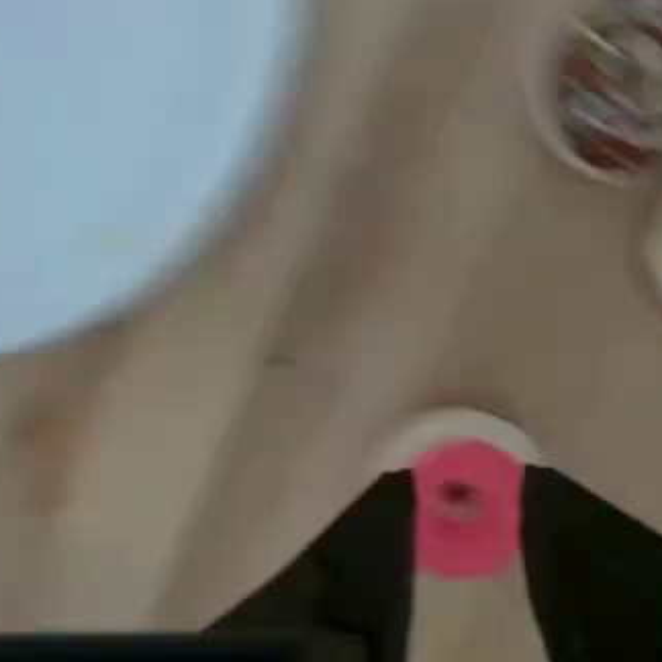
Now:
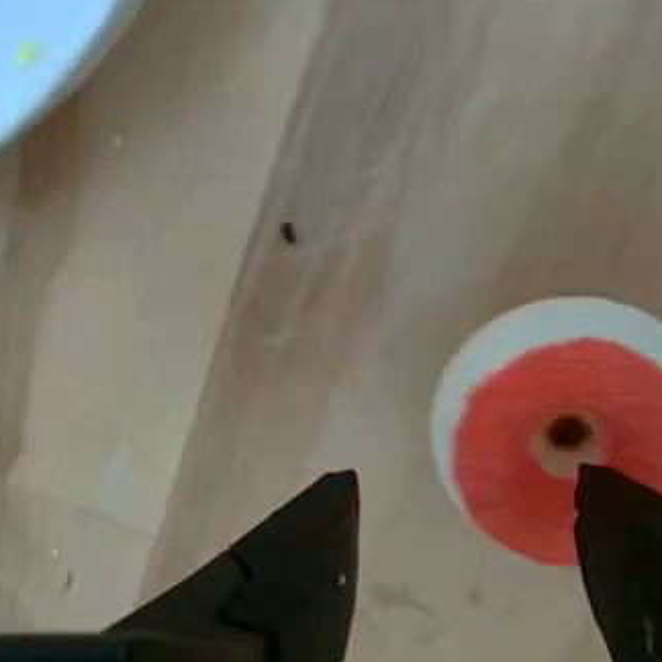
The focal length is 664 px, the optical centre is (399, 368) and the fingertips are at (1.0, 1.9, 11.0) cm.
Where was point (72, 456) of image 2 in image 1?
[107, 511]
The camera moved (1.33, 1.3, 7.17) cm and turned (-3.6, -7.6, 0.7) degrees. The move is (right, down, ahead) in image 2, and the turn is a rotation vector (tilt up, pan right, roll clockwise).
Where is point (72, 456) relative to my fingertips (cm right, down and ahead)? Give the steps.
In image 1: (107, 511)
Lens distortion: small
With the camera's turn undone = (107, 511) rotated by (3.6, 7.6, -0.7) degrees = (211, 465)
Shift in x = 211 − 72 = 139 px
Pixels from centre = 211 − 399 = -188 px
Depth = (focal length × move right − pixels from centre × move ahead) / shift = (664 × 1.33 − (-188) × 7.17) / 139 = (883.12 − (-1347.96)) / 139 = 2231.08 / 139 = 16.1 cm
Right of the camera = (x − centre x) × depth / focal length = (72 − 399) × 16.1 / 664 = -7.9 cm
Down from the camera = (y − centre y) × depth / focal length = (456 − 368) × 16.1 / 664 = 2.1 cm
From the fingertips = (right, down, depth) − fingertips = (-7.9, 2.1, 16.1) − (1.0, 1.9, 11.0) = (-8.9, 0.2, 5.1) cm
Between the fingers? no
